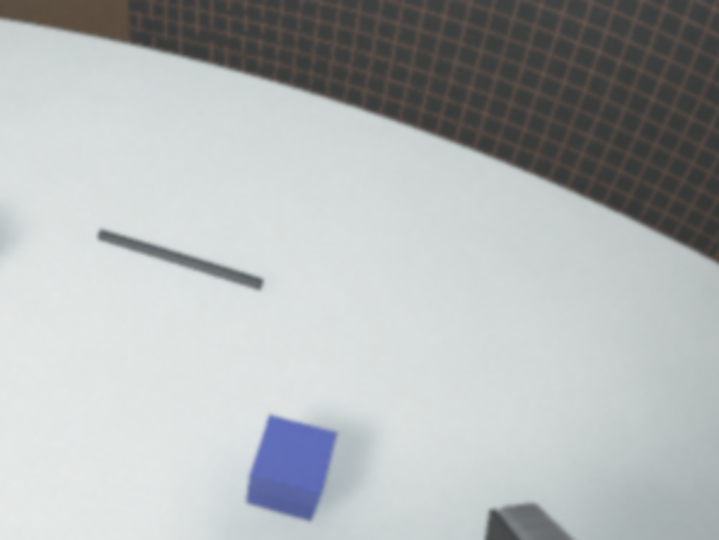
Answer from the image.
Where along the depth axis is the spot at pixel x=686, y=364, counting from the camera? Answer in inches. Tell me briefly.
Looks like 11.5 in.
Give me the range from the camera to the block seen at x=291, y=468. Answer in inches. Tell me briefly.
Roughly 7.2 in.
Give me the depth of the spot at pixel x=308, y=144. Answer in inches. Tell me briefly.
Depth: 14.4 in.
Guess how far the spot at pixel x=71, y=345 is from the lens. Answer in inches. Tell me briefly.
Somewhere near 9.0 in.
What's the distance from my viewpoint to the spot at pixel x=153, y=352? Answer in inches. Tell me briefly.
Estimated at 9.2 in.
Do you think the spot at pixel x=269, y=395 or the spot at pixel x=485, y=76 is closer to the camera? Tell me briefly.
The spot at pixel x=269, y=395, I think.
